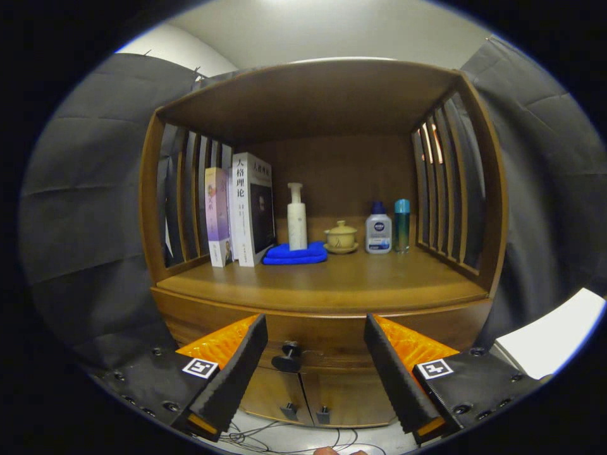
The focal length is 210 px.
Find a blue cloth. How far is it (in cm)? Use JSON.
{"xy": [281, 256], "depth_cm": 42.0}
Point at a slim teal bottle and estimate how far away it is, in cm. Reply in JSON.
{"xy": [402, 204], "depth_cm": 44.5}
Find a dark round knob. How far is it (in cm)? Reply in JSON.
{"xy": [284, 362], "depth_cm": 20.1}
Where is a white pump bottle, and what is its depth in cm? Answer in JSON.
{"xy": [295, 209], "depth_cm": 47.1}
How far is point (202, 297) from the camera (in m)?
0.26
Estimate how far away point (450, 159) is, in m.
0.31
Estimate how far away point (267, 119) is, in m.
0.38
